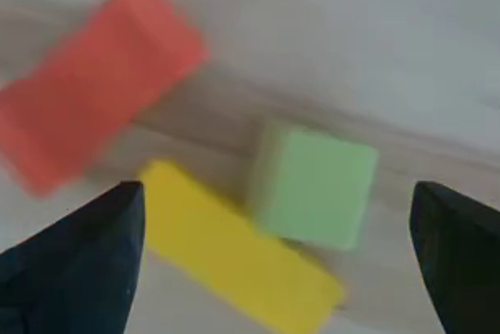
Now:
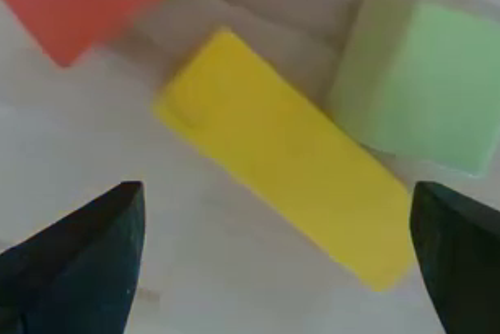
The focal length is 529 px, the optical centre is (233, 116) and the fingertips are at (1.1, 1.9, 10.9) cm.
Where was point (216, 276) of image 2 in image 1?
out of view
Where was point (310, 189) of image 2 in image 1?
[236, 272]
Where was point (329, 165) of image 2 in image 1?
[248, 252]
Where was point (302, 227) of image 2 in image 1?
[233, 302]
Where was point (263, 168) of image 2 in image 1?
[198, 259]
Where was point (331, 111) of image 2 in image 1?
[247, 210]
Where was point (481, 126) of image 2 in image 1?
[348, 214]
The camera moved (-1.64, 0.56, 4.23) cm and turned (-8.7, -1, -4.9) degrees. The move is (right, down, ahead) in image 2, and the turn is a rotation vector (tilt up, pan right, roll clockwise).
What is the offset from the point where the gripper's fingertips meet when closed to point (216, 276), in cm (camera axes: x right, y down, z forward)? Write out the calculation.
In image 1: out of view, so can't triangulate
Depth ≈ 13.9 cm
Right of the camera = (x - centre x) × depth / focal length = (216 - 233) × 13.9 / 529 = -0.4 cm
Down from the camera = (y - centre y) × depth / focal length = (276 - 116) × 13.9 / 529 = 4.2 cm
From the fingertips = (right, down, depth) - fingertips = (-0.4, 4.2, 13.9) - (1.1, 1.9, 10.9) = (-1.5, 2.3, 3.0) cm
Would the fingertips close on that exact spot? no
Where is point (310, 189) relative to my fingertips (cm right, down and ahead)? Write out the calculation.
In image 1: (236, 272)
Lens distortion: small
With the camera's turn undone = (236, 272) rotated by (8.7, 1, 4.9) degrees = (235, 188)
Disparity in x = 235 - 310 = -75 px
Pixels from centre = 235 - 233 = 2 px
Depth = (focal length × move right - pixels from centre × move ahead) / disparity = (529 × (-1.64) - 2 × 4.23) / (-75) = (-867.56 - 8.46) / (-75) = -876.02 / (-75) = 11.7 cm
Right of the camera = (x - centre x) × depth / focal length = (310 - 233) × 11.7 / 529 = 1.7 cm
Down from the camera = (y - centre y) × depth / focal length = (189 - 116) × 11.7 / 529 = 1.6 cm
From the fingertips = (right, down, depth) - fingertips = (1.7, 1.6, 11.7) - (1.1, 1.9, 10.9) = (0.6, -0.3, 0.8) cm
Would the fingertips close on that exact spot? maybe
